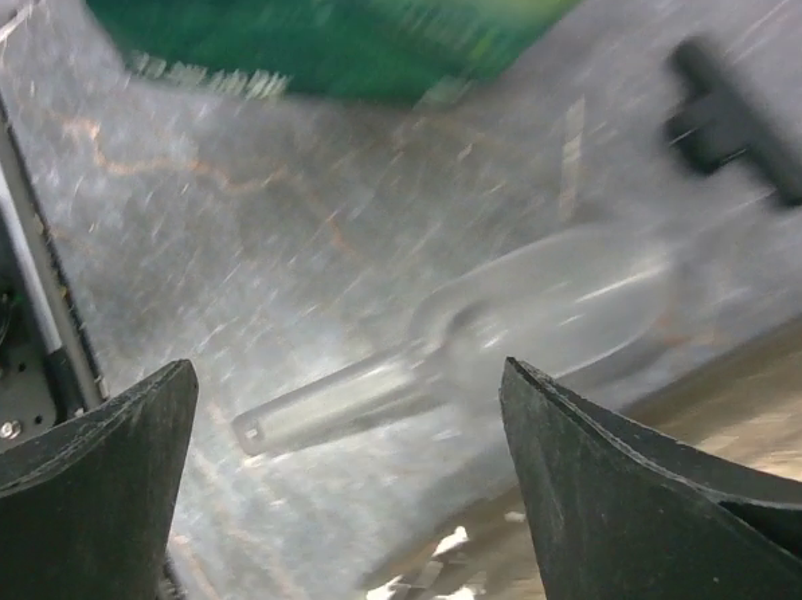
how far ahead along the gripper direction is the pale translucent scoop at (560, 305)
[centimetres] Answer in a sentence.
The forward distance from the fingertips along the gripper's axis to the pale translucent scoop at (560, 305) is 10.6 centimetres.

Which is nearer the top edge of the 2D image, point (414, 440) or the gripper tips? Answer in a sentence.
The gripper tips are closer to the top edge than point (414, 440).

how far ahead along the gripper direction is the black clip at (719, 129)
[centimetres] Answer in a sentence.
The forward distance from the fingertips along the gripper's axis to the black clip at (719, 129) is 15.6 centimetres.

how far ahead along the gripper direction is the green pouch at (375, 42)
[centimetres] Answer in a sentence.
The forward distance from the fingertips along the gripper's axis to the green pouch at (375, 42) is 15.4 centimetres.

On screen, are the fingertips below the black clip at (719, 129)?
Yes.

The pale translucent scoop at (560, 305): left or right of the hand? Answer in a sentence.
To bring the tool in line with the pale translucent scoop at (560, 305), nudge it right.

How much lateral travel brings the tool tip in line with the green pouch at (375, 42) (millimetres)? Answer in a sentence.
Measured sideways from the fingers, the position of the green pouch at (375, 42) is 12 millimetres right.

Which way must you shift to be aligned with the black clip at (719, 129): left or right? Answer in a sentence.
In the photo, the black clip at (719, 129) is found to the right of the gripper.

